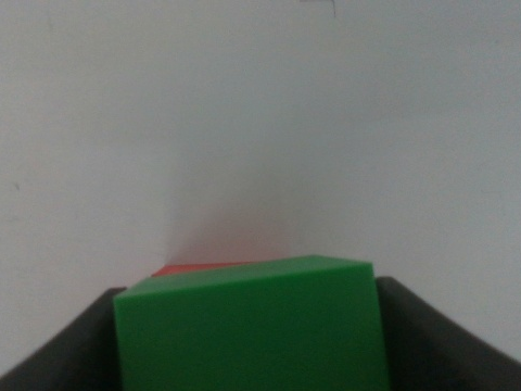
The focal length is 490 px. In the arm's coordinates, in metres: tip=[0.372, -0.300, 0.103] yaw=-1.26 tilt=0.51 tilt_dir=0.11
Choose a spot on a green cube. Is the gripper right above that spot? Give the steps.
Green cube: pixel (258, 326)
Where the gripper would land: (261, 316)
Error right in the picture ≈ -0.003 m
Error up in the picture ≈ 0.000 m
Picture right, in the arm's axes = (cos(yaw), sin(yaw)) = (cos(-1.26), sin(-1.26)) = (0.306, -0.952)
Picture up, in the arm's axes = (-sin(yaw), cos(yaw)) = (0.952, 0.306)
Move = error right · picture right + error up · picture up = -0.003 · (0.306, -0.952) + 0.000 · (0.952, 0.306) = (-0.001, 0.003) m
Goal = tip + move = (0.372, -0.300) + (-0.001, 0.003) = (0.371, -0.297) m
Distance to move = √((-0.001)² + 0.003²) = 0.003 m
Lined up (within 0.02 m)? 0.003 < 0.02, so yes
